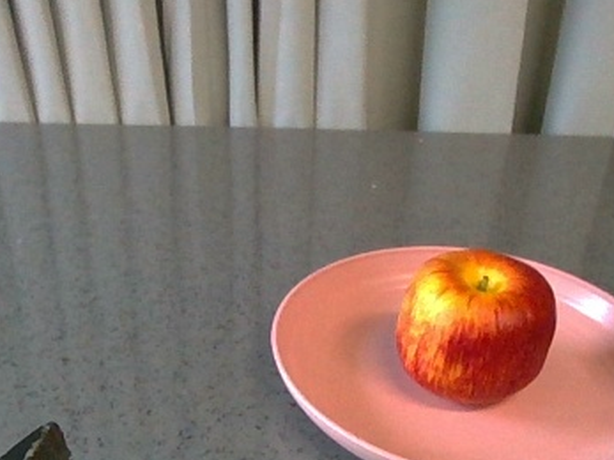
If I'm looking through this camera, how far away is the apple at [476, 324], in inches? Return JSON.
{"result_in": 11.9}
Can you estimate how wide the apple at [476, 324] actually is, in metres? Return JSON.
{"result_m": 0.068}
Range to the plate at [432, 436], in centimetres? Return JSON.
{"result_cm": 31.9}
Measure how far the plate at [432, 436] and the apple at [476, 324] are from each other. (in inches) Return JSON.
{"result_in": 2.2}
